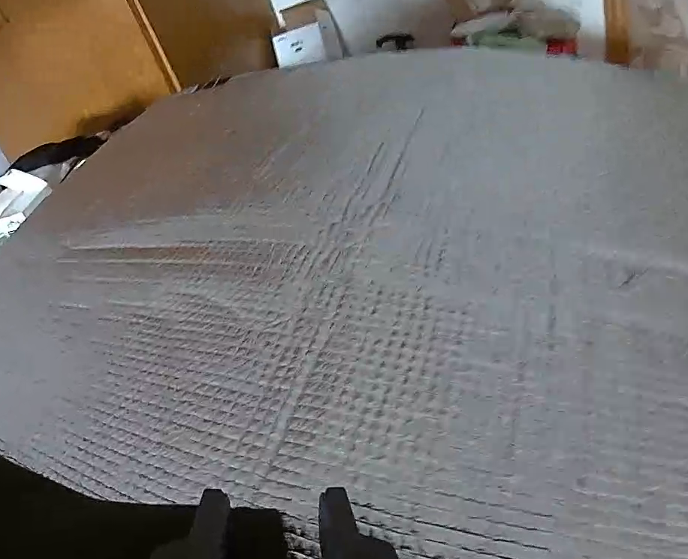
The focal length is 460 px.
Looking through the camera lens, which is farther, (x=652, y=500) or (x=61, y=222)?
(x=61, y=222)

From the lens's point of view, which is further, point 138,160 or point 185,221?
point 138,160

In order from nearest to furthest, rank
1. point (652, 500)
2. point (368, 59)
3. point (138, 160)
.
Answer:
point (652, 500)
point (138, 160)
point (368, 59)

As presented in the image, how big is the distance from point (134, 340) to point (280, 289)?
7.4cm

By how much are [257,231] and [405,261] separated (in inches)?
3.36

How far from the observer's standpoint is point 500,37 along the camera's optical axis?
3.080 feet

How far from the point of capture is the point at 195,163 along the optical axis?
1.110 ft

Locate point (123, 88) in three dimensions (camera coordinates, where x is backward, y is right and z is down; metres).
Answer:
(-0.973, -0.506, -0.496)

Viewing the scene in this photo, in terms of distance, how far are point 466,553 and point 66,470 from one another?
155 mm

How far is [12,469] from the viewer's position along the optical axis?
0.15 m

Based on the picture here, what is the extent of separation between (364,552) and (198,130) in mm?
399

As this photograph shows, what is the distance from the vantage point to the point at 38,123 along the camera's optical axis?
111.6 centimetres

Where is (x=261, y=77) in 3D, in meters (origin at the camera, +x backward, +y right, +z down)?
(-0.491, -0.085, -0.236)

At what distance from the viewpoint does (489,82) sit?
0.35 meters

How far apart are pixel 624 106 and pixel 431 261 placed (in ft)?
0.84

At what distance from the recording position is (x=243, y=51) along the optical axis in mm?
1165

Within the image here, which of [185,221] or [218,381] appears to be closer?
[218,381]

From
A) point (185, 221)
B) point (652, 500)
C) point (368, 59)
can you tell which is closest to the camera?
point (652, 500)

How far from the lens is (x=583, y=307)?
166mm

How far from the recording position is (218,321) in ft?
0.65

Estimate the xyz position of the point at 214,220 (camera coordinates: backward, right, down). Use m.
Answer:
(-0.264, -0.075, -0.037)

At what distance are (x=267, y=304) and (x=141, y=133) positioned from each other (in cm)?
36.0

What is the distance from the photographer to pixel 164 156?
1.217 feet
